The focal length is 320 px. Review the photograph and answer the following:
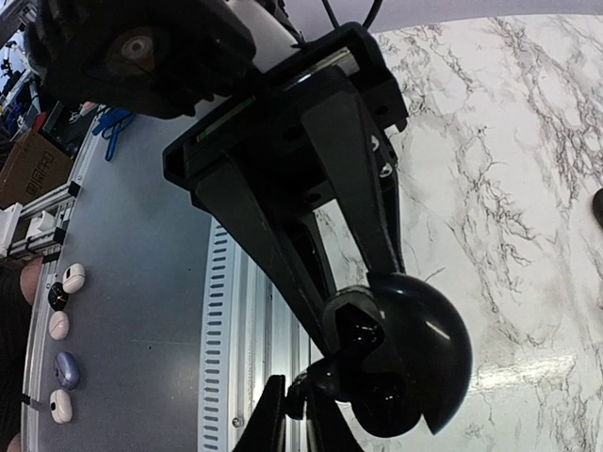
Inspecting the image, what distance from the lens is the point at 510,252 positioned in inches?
10.36

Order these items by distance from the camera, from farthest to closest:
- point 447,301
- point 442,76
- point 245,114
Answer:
point 442,76
point 245,114
point 447,301

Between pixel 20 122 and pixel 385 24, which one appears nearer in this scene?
pixel 385 24

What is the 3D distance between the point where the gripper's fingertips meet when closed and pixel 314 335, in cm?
1.8

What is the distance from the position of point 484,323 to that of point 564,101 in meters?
0.313

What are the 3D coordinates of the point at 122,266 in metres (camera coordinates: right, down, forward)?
(-0.253, 0.064, 0.435)

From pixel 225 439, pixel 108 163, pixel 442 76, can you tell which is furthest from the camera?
pixel 108 163

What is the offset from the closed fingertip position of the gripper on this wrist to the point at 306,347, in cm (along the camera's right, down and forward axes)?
(1.1, 6.7, 20.5)

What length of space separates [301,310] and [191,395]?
0.961ft

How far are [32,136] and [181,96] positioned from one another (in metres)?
2.746

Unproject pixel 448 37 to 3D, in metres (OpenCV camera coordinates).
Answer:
(0.244, -0.292, 0.412)

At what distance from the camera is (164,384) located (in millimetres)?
331

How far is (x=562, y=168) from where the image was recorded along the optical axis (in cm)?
27.1

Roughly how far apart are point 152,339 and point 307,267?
0.322 meters

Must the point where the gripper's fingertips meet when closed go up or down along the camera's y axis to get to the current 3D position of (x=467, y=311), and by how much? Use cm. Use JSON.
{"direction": "down", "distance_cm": 2.7}

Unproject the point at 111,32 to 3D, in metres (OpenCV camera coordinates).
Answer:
(-0.035, -0.036, 0.048)

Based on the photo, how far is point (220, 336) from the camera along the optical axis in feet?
1.097

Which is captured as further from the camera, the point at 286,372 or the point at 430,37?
the point at 430,37

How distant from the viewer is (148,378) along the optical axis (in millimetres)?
341

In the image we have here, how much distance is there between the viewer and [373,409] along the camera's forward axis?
82 millimetres

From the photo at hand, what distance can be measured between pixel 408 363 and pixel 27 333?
29.58 inches

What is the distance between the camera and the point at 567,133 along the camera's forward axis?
0.283 meters

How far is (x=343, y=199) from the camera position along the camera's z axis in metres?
0.096

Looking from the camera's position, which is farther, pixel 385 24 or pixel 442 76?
pixel 385 24

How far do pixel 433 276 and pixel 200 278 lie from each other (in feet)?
0.860

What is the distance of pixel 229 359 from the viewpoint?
12.57 inches

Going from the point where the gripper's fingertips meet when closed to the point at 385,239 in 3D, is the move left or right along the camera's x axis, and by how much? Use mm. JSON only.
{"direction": "right", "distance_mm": 26}
